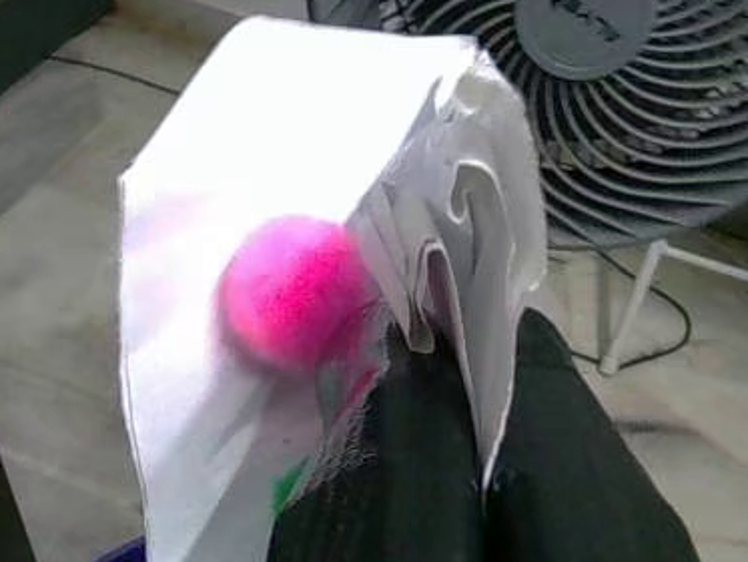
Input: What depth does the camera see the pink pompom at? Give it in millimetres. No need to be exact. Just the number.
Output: 111
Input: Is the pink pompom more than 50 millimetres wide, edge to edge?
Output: No
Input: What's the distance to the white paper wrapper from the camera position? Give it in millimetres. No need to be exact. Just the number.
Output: 123
